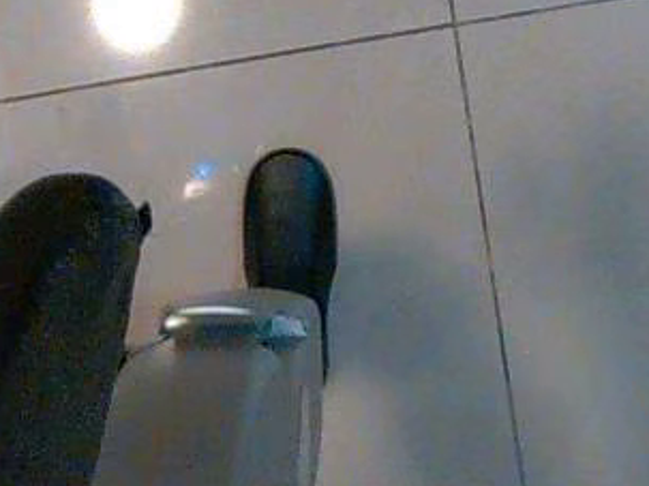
- Give the depth of the spot at pixel (84, 442) relative to the camera. (in cm) Roughly is fine. Use a full sentence.
- In this image, the depth of the spot at pixel (84, 442) is roughly 9 centimetres.
- please estimate depth for the spot at pixel (326, 240)
(in cm) Roughly is fine. Use a full sentence.
- In this image, the depth of the spot at pixel (326, 240) is roughly 65 centimetres.
- Find the distance between the spot at pixel (532, 262) and the spot at pixel (369, 110). (in cm) Roughly is fine. Use a full sentence.
- In the real scene, the spot at pixel (532, 262) and the spot at pixel (369, 110) are separated by 16 centimetres, point to point.
- How much is the distance from the spot at pixel (523, 116) to the spot at pixel (602, 168), in cm? Roughly is fine. Use a full sentence.
- The vector from the spot at pixel (523, 116) to the spot at pixel (602, 168) has a length of 7 centimetres.
- Is it more than 100 centimetres from the camera to the spot at pixel (602, 168)?
- No
- Find the depth of the spot at pixel (523, 116). (in cm) Roughly is fine. Use a full sentence.
- From the viewpoint of this photo, the spot at pixel (523, 116) is 63 centimetres away.
- The spot at pixel (326, 240) and the spot at pixel (564, 424): distance, in cm? Roughly is fine. Use a full sentence.
- The straight-line distance between the spot at pixel (326, 240) and the spot at pixel (564, 424) is 23 centimetres.
- 90 centimetres — is the spot at pixel (532, 262) closer than that to the camera?
- Yes
